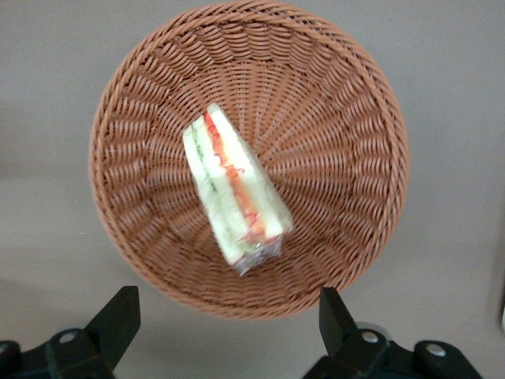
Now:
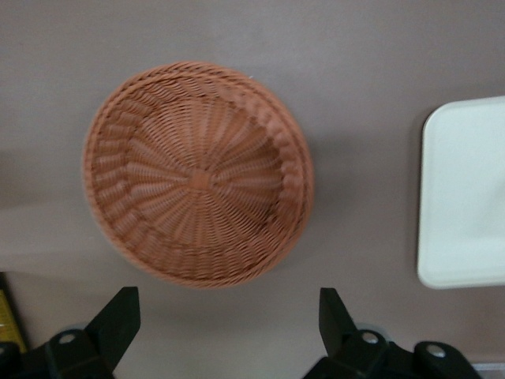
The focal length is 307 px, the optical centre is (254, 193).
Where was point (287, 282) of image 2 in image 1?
hidden
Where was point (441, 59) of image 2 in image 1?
out of view
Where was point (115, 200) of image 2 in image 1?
[127, 183]
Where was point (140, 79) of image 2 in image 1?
[198, 16]
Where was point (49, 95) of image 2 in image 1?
[60, 36]
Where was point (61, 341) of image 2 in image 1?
on the gripper
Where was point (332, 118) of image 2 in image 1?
[424, 113]
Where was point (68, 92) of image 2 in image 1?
[87, 35]
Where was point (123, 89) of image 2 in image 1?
[171, 28]
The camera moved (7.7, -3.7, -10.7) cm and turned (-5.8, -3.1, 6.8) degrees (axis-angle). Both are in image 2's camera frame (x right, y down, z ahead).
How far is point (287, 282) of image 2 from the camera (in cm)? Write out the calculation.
Match in image 1: hidden, so can't triangulate
Estimated depth ≈ 48.1 cm
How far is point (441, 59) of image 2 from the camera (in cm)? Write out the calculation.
Match in image 1: out of view, so can't triangulate
Estimated depth ≈ 37.0 cm
